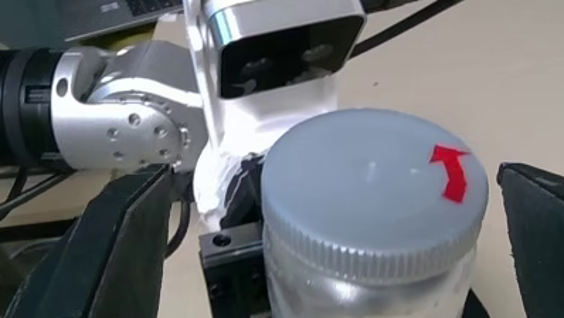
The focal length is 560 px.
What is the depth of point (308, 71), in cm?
15.4
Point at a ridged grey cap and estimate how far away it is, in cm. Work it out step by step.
Location: (374, 195)
Edges: (262, 196), (486, 196)
Span in pixels = 486 - 262 = 224 px
Real span ≈ 4.1 cm
Depth = focal length × real span / span in pixels = 560 × 4.1 / 224 = 10.2 cm
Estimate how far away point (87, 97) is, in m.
0.215
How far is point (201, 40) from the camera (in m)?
0.143
